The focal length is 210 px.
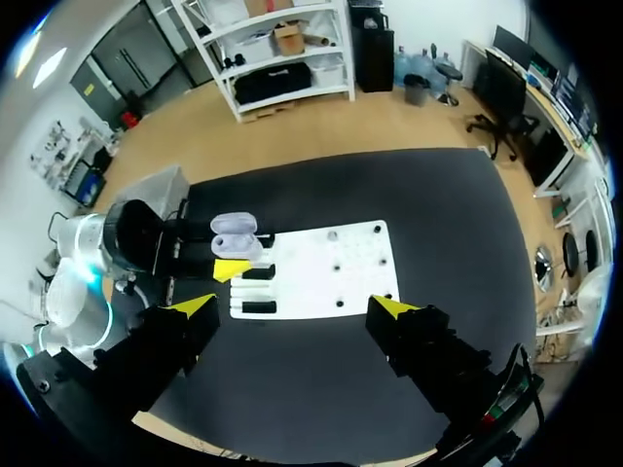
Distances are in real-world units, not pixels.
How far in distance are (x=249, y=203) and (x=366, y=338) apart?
0.36 meters

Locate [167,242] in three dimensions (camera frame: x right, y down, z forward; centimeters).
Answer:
(-15.6, 1.9, 20.9)

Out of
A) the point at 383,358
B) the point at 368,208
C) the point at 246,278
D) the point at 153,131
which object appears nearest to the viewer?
the point at 383,358

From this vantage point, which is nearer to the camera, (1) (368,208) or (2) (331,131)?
(1) (368,208)

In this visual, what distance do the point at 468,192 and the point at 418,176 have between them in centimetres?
13.4

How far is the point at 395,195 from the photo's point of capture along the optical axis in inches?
14.96

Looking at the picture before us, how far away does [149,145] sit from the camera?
2281 mm

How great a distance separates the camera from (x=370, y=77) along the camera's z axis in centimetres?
154.8

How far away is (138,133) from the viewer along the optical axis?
271.4cm

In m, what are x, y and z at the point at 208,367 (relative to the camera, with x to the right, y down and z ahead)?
(-0.180, 0.279, 0.310)

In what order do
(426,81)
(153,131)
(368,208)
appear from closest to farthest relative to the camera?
(368,208) → (426,81) → (153,131)

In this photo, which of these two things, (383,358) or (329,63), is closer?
(383,358)

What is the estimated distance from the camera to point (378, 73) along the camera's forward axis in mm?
1487

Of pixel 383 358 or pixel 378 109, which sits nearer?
pixel 383 358

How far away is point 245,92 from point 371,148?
1.29 metres

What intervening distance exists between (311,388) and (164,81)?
4.62 m

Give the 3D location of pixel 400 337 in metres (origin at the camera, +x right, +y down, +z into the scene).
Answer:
(0.039, 0.043, 0.065)

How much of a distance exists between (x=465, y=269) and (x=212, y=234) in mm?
420

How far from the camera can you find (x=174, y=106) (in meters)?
2.69

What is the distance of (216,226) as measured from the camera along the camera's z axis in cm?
20.3

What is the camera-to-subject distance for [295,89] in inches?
64.84

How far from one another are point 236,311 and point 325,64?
78.81 inches

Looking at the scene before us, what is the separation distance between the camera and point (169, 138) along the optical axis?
2.15 m
